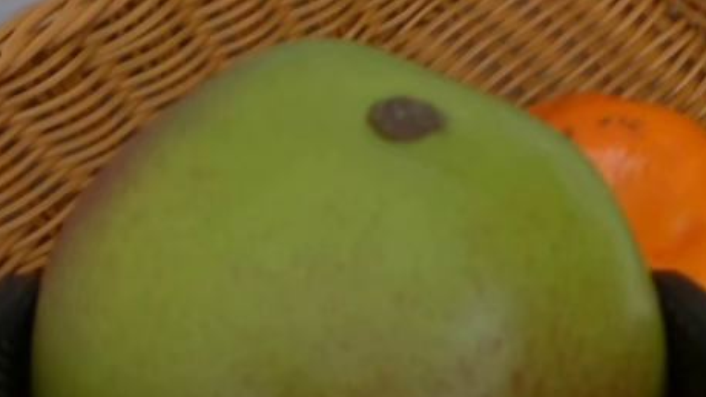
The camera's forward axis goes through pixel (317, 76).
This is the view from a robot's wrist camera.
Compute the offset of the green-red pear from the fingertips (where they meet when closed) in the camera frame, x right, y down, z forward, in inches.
(0.0, -0.5, -1.5)

